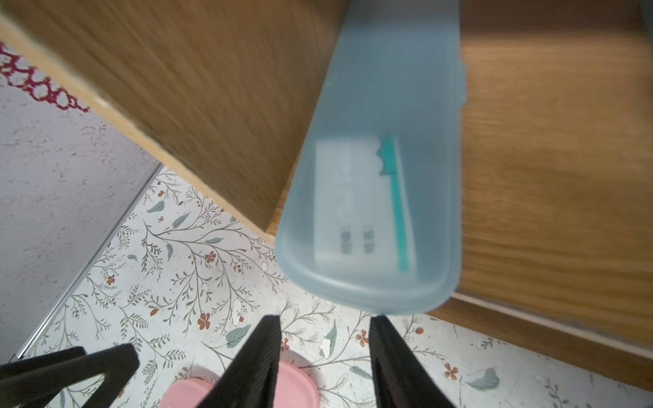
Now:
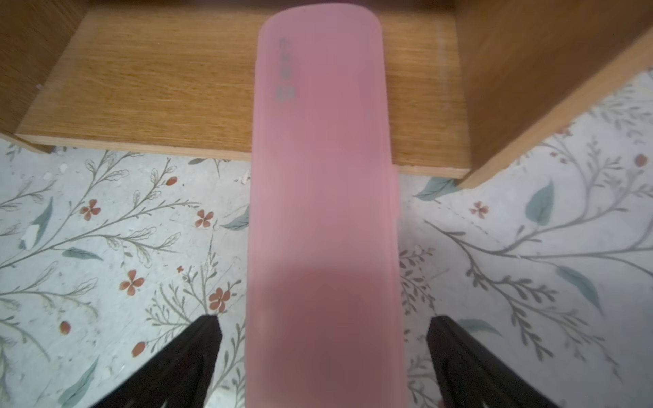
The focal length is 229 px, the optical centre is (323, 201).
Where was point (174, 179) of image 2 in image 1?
[421, 329]
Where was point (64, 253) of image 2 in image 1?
[351, 369]
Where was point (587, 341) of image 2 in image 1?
out of view
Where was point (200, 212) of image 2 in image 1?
[447, 365]
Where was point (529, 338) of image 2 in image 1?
out of view
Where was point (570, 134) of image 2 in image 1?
out of view
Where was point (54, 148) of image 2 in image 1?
hidden
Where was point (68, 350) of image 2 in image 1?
out of view
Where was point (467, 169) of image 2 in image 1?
out of view
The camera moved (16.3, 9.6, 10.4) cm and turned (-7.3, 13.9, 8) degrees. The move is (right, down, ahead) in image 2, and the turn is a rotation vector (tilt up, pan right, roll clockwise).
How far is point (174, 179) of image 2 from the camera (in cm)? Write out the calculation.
Same point in image 1: (421, 329)
Lens distortion: small, but non-square pixels can throw off triangulation
Depth ≈ 16.7 cm
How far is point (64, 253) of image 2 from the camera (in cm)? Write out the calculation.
Same point in image 1: (351, 369)
Lens distortion: small, but non-square pixels can throw off triangulation
Depth ≈ 15.4 cm
